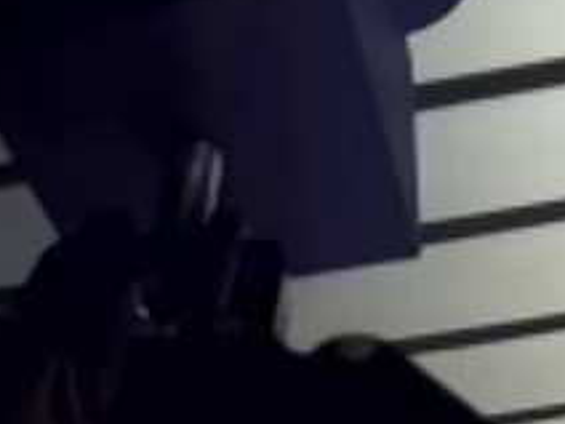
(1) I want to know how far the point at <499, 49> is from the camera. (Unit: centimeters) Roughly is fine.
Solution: Maybe 26 cm.
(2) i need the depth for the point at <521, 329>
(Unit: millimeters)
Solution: Somewhere near 337 mm.
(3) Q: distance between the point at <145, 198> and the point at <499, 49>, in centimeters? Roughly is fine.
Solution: They're about 11 cm apart.
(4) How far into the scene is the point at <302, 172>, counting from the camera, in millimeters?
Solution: It's about 198 mm away.
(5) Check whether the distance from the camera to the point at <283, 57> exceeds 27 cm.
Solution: no
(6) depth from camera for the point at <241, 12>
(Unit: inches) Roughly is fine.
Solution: Somewhere near 7 in.
